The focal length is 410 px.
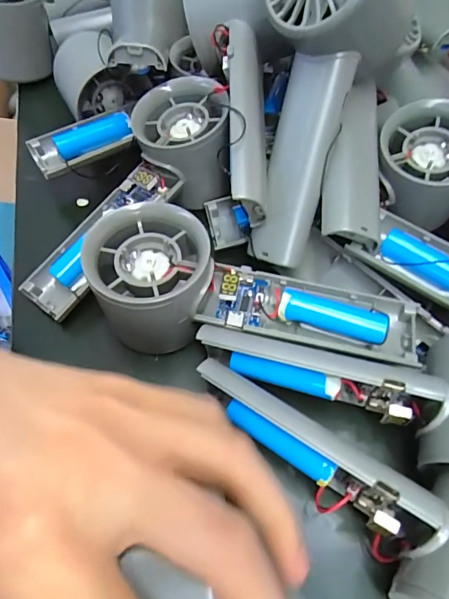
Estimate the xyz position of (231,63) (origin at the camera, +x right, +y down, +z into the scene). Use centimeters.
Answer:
(0.4, -12.5, 21.6)

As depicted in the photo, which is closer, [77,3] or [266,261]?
[266,261]

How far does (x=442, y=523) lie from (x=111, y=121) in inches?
10.68

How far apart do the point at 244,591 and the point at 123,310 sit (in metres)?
0.111

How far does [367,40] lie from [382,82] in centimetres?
6.3

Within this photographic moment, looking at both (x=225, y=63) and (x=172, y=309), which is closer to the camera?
(x=172, y=309)

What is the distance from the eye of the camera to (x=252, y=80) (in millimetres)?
213

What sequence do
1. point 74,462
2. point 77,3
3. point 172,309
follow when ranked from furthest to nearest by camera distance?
point 77,3 > point 172,309 > point 74,462

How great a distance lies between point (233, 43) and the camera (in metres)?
0.217

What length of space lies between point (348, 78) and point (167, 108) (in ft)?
0.350

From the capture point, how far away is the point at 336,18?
0.173 metres

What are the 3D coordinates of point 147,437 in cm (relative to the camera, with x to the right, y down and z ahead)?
(-2.3, 4.1, 12.2)

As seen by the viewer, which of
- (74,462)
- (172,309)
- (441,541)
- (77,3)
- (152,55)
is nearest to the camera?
(74,462)

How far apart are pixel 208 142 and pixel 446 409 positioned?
0.558ft

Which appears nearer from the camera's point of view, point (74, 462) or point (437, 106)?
point (74, 462)

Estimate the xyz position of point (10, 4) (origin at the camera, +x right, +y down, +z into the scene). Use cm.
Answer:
(-15.2, -20.9, 28.9)

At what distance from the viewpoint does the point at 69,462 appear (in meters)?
0.109

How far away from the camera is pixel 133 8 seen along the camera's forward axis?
12.26 inches

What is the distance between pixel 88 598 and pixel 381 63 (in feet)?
0.838

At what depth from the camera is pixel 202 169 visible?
9.22 inches

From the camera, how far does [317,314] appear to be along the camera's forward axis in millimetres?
192

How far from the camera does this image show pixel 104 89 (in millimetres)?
275

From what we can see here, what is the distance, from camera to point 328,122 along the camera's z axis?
0.204 m
